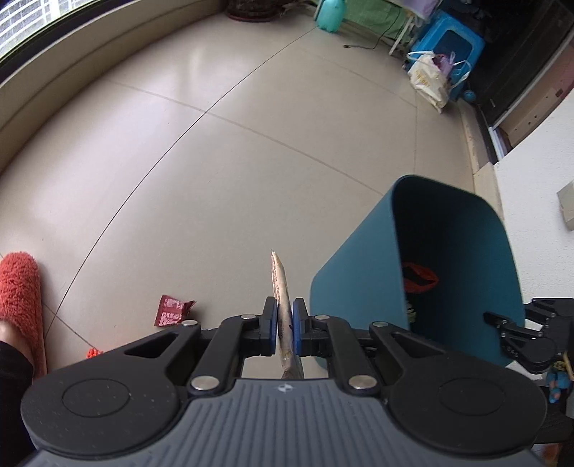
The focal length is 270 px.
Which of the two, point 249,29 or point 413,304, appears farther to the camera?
point 249,29

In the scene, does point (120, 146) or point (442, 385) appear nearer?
point (442, 385)

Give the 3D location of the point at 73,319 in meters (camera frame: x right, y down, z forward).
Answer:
(-0.391, 0.148, 0.363)

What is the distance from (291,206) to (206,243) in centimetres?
19.7

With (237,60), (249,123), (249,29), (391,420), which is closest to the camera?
(391,420)

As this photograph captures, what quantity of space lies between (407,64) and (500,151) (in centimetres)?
64.8

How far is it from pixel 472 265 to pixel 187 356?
1.373 ft

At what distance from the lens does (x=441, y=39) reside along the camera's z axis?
0.88 m

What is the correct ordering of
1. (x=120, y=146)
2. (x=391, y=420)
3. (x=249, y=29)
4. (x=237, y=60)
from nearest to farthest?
(x=391, y=420) < (x=120, y=146) < (x=237, y=60) < (x=249, y=29)

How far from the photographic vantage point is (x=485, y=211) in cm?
30.4

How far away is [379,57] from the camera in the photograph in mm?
1089

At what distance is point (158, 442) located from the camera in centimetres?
3.6

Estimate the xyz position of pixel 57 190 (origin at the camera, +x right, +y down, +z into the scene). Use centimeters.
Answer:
(-53.1, -11.5, 44.7)

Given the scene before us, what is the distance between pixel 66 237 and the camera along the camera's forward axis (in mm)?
417

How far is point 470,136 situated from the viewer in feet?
2.96

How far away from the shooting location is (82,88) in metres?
0.57

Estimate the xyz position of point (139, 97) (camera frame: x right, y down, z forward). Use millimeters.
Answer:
(-424, -415, 616)

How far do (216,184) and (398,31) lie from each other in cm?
144.8

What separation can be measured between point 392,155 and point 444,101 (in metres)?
0.59

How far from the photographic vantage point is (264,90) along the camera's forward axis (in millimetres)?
730

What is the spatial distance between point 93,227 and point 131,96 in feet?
1.44

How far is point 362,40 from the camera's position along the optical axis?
3.732ft

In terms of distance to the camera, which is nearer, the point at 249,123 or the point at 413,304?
the point at 413,304
